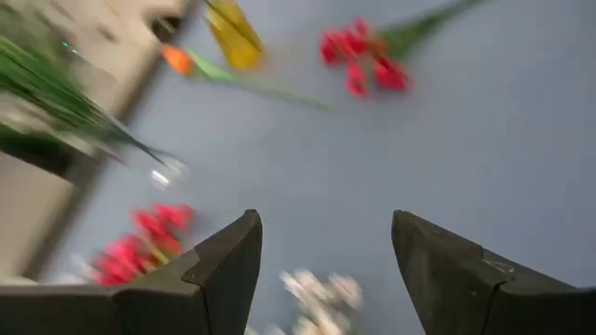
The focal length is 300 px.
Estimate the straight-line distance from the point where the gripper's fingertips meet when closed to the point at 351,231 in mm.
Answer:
241

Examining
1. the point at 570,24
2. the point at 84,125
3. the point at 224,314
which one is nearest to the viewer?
the point at 224,314

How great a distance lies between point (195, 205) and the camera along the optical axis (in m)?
0.411

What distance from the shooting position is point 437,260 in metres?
0.077

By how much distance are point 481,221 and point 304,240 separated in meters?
0.190

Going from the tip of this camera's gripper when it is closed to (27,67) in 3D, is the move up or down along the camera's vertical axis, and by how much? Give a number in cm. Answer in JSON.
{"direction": "up", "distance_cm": 10.4}

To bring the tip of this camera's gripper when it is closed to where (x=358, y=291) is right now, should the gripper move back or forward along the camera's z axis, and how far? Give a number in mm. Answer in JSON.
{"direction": "forward", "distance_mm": 202}

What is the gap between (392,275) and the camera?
0.309 meters

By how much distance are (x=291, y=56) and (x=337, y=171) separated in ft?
0.730

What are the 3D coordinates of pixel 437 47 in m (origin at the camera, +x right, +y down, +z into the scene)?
(0.190, -0.171, 0.418)

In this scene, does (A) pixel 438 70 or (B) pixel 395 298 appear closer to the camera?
(B) pixel 395 298

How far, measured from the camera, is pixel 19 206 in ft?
5.901

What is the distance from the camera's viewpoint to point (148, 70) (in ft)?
1.833

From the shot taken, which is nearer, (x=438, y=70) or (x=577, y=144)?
(x=577, y=144)

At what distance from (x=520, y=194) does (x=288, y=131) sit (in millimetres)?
281

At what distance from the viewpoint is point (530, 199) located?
1.004 ft

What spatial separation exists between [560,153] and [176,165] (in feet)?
1.568

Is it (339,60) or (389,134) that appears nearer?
(389,134)

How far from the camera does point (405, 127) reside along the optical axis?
378mm

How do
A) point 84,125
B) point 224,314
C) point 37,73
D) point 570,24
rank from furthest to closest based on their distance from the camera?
1. point 570,24
2. point 84,125
3. point 37,73
4. point 224,314

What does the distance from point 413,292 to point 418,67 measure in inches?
15.32

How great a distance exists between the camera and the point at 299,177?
1.272ft

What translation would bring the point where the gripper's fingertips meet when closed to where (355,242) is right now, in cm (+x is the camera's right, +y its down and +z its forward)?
(5.0, 6.1, 22.4)

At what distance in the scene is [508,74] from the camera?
0.372m

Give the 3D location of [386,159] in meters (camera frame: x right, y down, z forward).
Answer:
(0.104, -0.013, 0.367)

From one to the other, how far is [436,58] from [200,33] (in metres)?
0.424

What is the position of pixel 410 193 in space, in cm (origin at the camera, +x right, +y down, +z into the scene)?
(12.4, 2.6, 34.2)
